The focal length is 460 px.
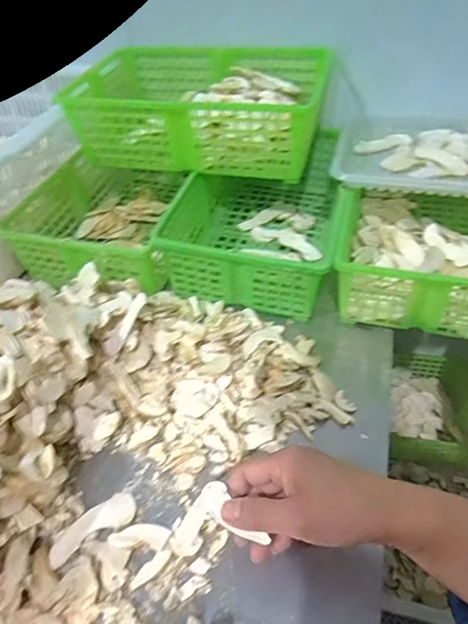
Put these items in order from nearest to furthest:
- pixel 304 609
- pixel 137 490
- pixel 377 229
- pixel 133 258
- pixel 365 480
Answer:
pixel 365 480 < pixel 304 609 < pixel 137 490 < pixel 133 258 < pixel 377 229

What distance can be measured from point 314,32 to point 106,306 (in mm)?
560

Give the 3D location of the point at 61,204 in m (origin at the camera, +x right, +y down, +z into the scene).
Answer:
(-0.264, -0.165, 0.700)

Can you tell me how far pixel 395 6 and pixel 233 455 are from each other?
0.617m

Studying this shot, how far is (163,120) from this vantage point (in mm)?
590

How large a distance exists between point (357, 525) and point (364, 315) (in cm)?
28.4

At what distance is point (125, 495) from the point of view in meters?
0.438

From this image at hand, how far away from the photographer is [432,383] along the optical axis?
103.1 centimetres

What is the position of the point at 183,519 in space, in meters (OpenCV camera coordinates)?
(-0.046, 0.189, 0.417)

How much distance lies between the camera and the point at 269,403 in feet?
1.603

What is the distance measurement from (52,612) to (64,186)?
1.821 ft

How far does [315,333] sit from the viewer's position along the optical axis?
0.562 meters

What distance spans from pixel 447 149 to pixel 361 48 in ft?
0.712

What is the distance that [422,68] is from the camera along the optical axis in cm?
66.7

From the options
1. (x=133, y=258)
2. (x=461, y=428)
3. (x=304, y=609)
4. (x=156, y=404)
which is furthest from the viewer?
(x=461, y=428)

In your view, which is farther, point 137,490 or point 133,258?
point 133,258

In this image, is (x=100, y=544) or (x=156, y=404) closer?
(x=100, y=544)

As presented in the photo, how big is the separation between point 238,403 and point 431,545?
231mm

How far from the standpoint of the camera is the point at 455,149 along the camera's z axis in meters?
0.626

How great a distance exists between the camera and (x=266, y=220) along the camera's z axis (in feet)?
2.367

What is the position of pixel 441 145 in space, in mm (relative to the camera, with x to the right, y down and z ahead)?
(289, -231, 636)

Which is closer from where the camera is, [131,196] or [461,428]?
[131,196]

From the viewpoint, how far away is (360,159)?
2.169 feet
